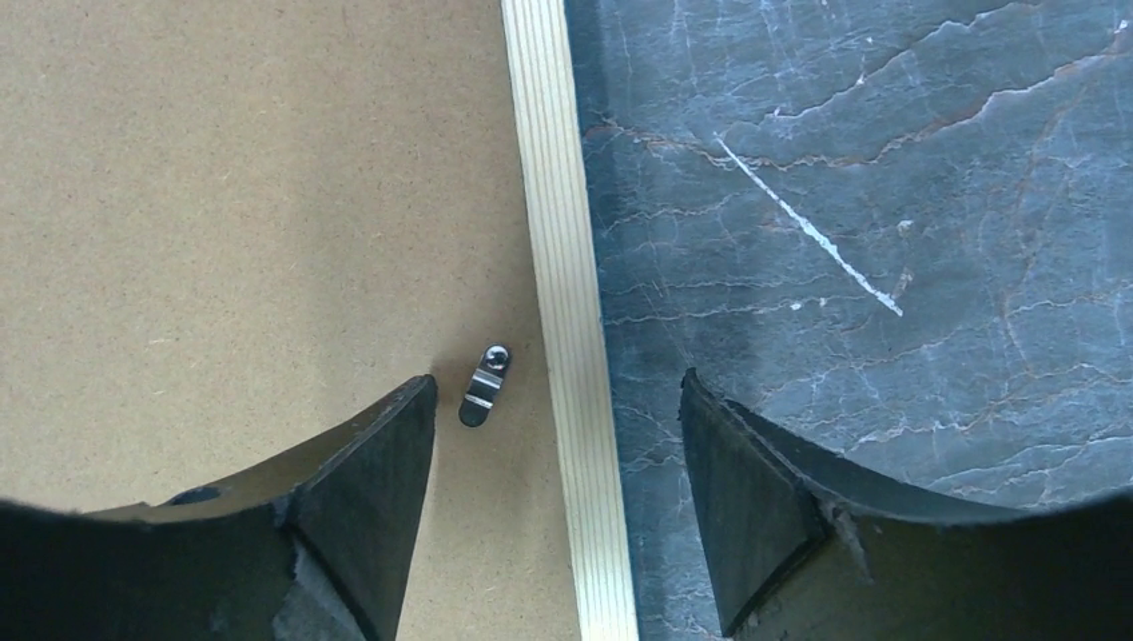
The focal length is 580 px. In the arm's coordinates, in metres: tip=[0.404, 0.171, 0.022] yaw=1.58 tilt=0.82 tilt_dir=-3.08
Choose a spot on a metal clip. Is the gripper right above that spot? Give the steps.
Metal clip: pixel (485, 383)
Where the gripper would land: (558, 383)
Error right in the picture: about -0.019 m
Error up in the picture: about 0.000 m
Picture right, in the arm's axes = (cos(yaw), sin(yaw)) = (cos(1.58), sin(1.58)) = (-0.009, 1.000)
Picture up, in the arm's axes = (-sin(yaw), cos(yaw)) = (-1.000, -0.009)
Move = error right * picture right + error up * picture up = -0.019 * (-0.009, 1.000) + 0.000 * (-1.000, -0.009) = (0.000, -0.019) m
Target = tip + move = (0.404, 0.171) + (0.000, -0.019) = (0.404, 0.152) m
Distance to move = sqrt(0.000^2 + (-0.019)^2) = 0.019 m
Lined up (within 0.02 m)? 0.019 < 0.02, so yes
